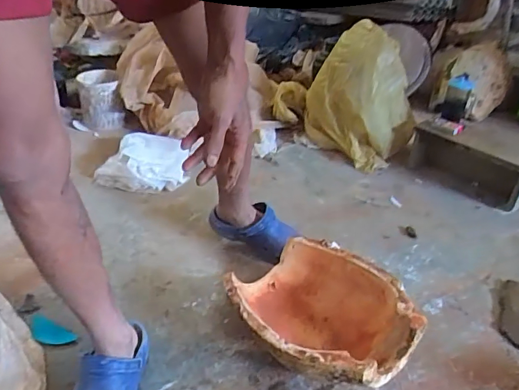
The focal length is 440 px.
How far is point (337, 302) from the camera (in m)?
0.764
